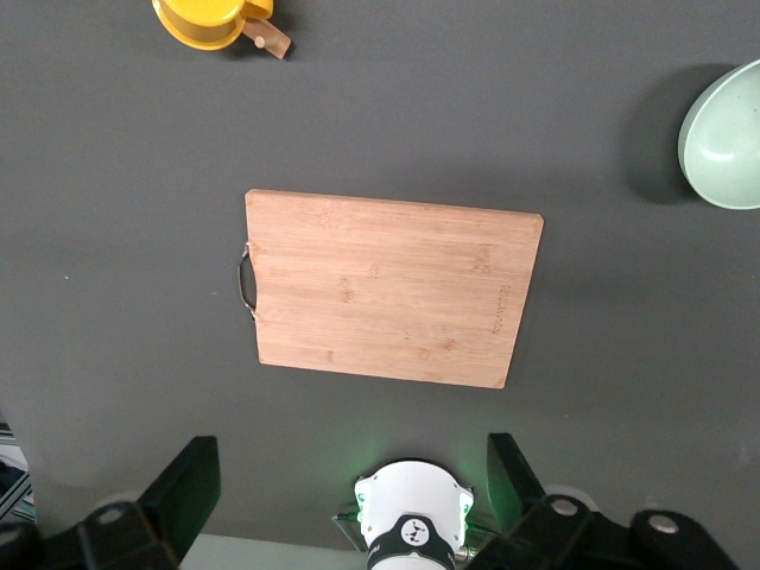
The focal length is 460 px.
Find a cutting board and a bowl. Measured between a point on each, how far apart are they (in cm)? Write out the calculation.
Cutting board: at (375, 287), depth: about 55.4 cm
Bowl: at (719, 139), depth: about 44.9 cm
Difference in the image plane: about 36.9 cm
Depth difference = 55.4 - 44.9 = 10.5 cm
Total distance = sqrt(difference in the image plane^2 + depth difference^2) = sqrt(36.9^2 + 10.5^2) = 38.4 cm
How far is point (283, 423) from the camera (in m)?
0.688
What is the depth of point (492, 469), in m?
0.140
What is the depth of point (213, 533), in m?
0.838
